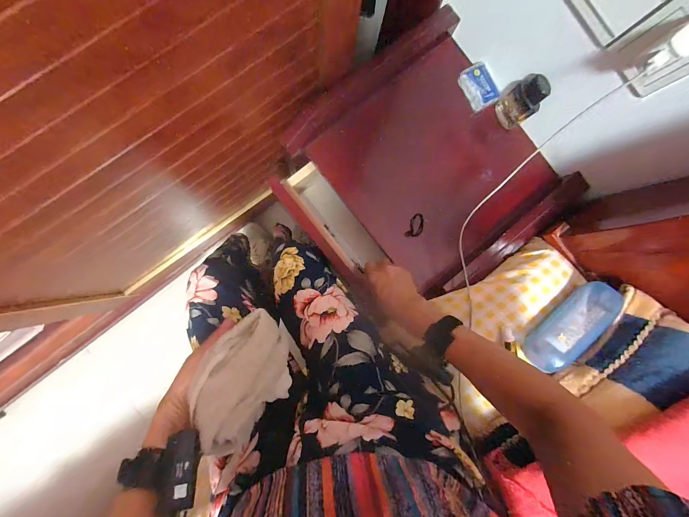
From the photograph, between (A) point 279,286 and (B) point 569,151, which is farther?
(B) point 569,151

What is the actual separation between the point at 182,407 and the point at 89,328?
0.737 meters

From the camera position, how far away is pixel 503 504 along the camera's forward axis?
14.74 inches

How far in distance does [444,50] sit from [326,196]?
37.3cm

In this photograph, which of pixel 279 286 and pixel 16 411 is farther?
pixel 16 411

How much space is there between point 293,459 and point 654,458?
425mm

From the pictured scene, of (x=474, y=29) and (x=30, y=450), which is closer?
(x=474, y=29)

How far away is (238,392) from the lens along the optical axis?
32.1 cm

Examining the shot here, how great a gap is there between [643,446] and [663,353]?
0.397ft

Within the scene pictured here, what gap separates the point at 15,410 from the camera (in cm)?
132.5

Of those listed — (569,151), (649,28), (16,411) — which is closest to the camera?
(649,28)

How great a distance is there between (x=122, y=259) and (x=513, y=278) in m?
1.195

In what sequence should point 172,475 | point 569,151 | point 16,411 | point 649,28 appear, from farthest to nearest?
point 16,411 > point 569,151 > point 649,28 > point 172,475

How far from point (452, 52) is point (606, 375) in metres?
0.608

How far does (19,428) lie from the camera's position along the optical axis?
133.9cm

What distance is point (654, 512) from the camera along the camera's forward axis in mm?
175

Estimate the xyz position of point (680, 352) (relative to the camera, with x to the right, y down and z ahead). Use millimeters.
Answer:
(433, 121, 378)

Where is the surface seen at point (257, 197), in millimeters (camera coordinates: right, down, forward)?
(-242, -170, 811)

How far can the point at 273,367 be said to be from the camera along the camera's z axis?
0.351 metres

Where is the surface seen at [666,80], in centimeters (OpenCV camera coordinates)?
(40.8, -22.6, 37.2)

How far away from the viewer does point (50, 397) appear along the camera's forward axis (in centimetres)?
139.8

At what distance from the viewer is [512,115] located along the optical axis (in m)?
0.557

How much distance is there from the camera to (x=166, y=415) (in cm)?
35.8
